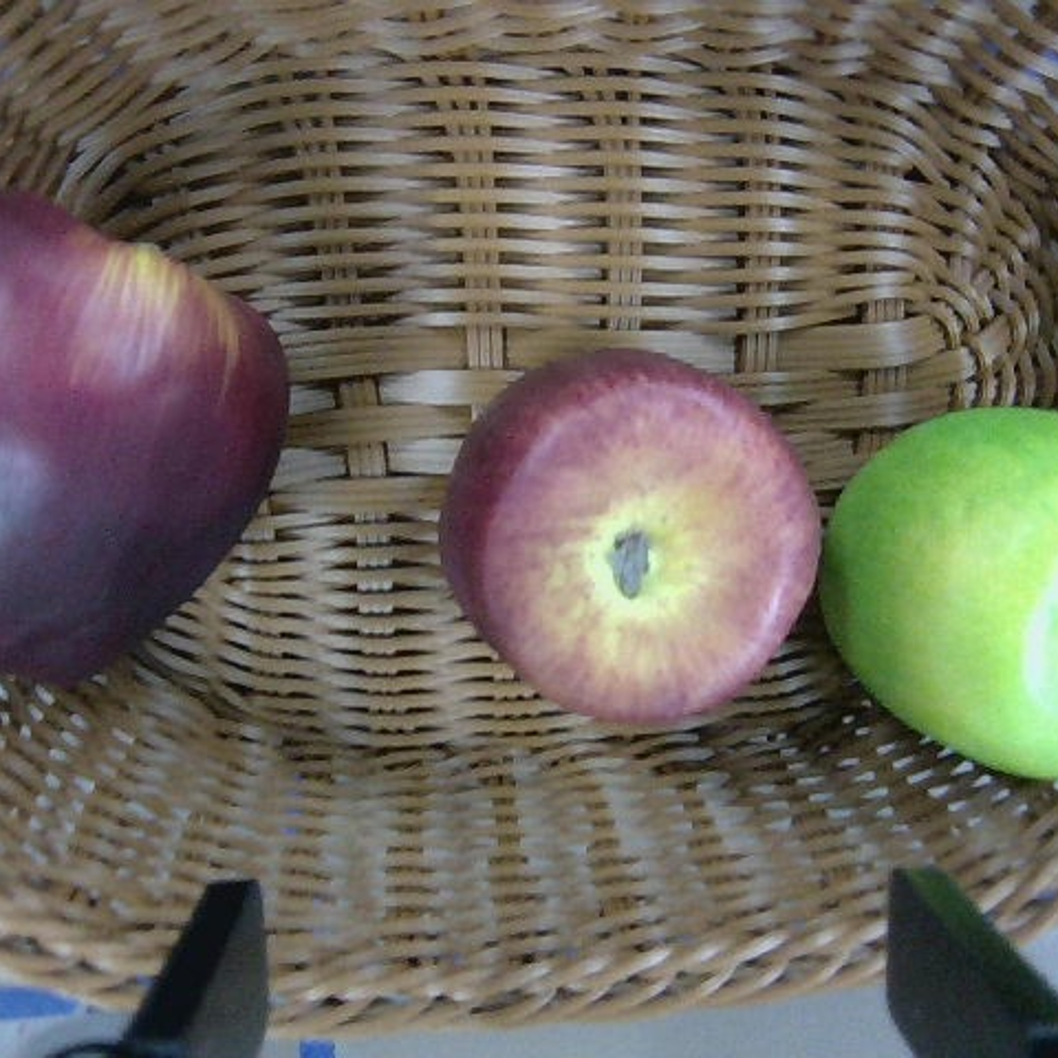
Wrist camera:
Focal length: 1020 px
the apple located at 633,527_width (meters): 0.075
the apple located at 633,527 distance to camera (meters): 0.189
